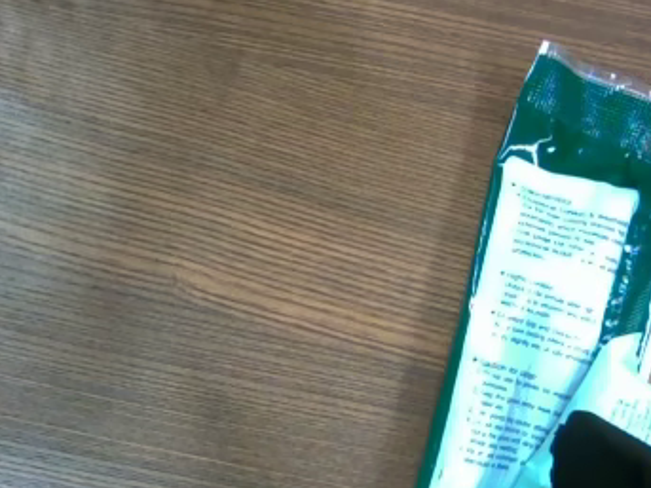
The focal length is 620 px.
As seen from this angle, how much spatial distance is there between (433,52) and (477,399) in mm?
137

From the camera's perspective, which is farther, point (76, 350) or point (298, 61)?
point (298, 61)

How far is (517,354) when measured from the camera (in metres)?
0.240

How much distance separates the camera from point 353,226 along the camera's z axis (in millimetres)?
247

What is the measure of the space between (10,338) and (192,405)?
0.244 feet

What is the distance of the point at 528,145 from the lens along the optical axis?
9.91 inches

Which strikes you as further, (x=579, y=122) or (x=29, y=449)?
(x=579, y=122)

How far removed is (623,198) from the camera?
25.3cm

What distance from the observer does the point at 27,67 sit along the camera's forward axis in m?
0.228

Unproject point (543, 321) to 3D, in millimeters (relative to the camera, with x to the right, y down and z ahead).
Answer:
(79, 29, 242)

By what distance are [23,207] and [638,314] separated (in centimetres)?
23.8

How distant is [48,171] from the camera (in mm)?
228

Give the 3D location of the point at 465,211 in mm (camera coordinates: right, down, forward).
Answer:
(54, -13, 255)

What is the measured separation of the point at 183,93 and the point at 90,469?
15.0 centimetres

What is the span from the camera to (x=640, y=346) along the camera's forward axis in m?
0.250

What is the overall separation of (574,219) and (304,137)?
107mm

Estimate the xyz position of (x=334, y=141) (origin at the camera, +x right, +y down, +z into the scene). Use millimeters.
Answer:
(3, -41, 248)

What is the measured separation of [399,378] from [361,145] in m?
0.093

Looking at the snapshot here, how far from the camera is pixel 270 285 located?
0.240 metres

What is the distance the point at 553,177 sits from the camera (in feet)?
0.822
